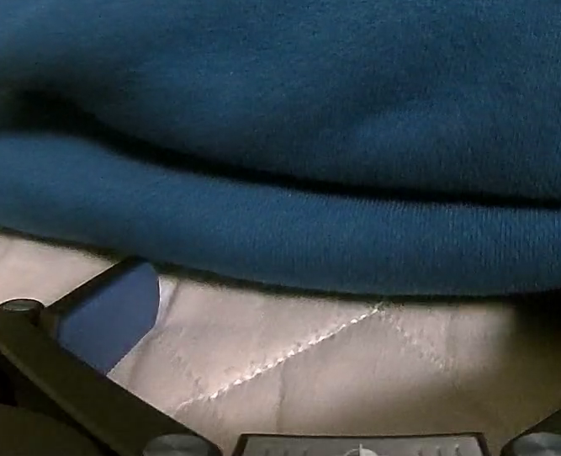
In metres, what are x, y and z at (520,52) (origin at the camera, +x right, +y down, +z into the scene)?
(0.038, -0.028, 0.092)

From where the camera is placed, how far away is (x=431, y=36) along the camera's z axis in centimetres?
9.6

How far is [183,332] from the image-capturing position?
0.14 meters

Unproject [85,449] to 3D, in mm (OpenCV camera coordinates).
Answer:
(-22, 26, 66)

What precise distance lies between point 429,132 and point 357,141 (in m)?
0.01

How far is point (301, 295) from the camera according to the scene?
139 mm

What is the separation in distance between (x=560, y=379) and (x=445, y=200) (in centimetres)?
4.3

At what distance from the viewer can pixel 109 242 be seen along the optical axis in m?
0.14

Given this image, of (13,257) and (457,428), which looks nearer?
(457,428)

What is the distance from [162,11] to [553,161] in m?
0.07

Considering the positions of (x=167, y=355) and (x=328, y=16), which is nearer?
(x=328, y=16)

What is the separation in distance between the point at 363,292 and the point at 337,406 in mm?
25

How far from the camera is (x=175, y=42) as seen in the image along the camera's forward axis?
109 millimetres

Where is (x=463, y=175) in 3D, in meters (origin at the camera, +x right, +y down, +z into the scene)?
(0.032, -0.009, 0.105)

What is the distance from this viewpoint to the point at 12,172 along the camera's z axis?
0.14m

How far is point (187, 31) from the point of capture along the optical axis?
107 mm

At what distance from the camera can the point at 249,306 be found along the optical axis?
138 mm

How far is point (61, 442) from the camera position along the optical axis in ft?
0.22

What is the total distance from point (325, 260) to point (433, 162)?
1.22 inches

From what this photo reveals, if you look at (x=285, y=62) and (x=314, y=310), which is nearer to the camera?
(x=285, y=62)
